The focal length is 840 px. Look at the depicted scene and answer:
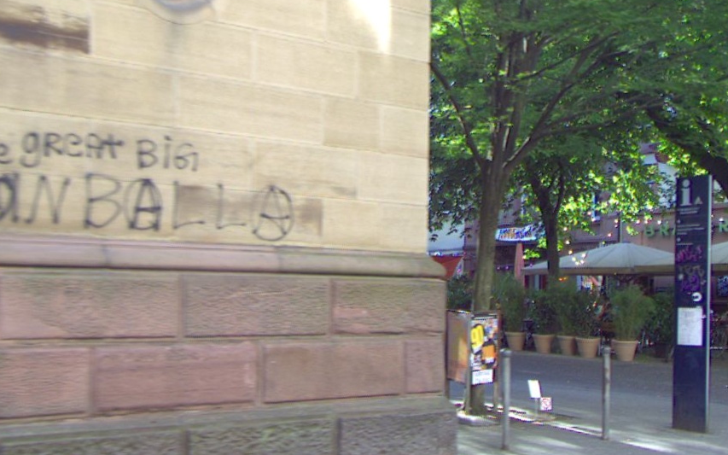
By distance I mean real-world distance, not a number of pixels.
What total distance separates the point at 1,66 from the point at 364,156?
10.1ft

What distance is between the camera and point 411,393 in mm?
7287

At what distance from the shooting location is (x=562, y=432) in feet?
29.8

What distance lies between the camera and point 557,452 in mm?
7971

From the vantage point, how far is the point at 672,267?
10318 millimetres

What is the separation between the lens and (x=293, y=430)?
646 centimetres

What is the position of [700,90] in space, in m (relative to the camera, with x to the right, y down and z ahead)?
(3.21, -1.25, 8.83)

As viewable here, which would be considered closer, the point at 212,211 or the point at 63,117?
the point at 63,117

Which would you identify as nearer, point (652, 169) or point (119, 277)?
point (119, 277)

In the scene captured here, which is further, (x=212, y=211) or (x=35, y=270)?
(x=212, y=211)

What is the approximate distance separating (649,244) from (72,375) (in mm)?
32691

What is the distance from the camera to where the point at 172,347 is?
233 inches

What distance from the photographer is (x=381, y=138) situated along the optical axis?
7451 mm

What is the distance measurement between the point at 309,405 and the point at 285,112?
7.42 ft

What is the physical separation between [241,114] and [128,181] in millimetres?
1121

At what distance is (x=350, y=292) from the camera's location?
22.9 ft

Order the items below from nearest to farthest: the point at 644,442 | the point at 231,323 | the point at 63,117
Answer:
the point at 63,117 → the point at 231,323 → the point at 644,442

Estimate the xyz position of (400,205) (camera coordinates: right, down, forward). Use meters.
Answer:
(0.30, -0.18, 7.52)

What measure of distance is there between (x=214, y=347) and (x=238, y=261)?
2.15 feet

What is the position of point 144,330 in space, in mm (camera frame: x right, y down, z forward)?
(-1561, 702, 5818)

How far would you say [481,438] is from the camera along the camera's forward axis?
27.8 feet

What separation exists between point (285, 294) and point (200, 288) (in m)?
0.76

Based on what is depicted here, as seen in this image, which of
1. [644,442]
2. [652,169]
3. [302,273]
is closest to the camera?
[302,273]
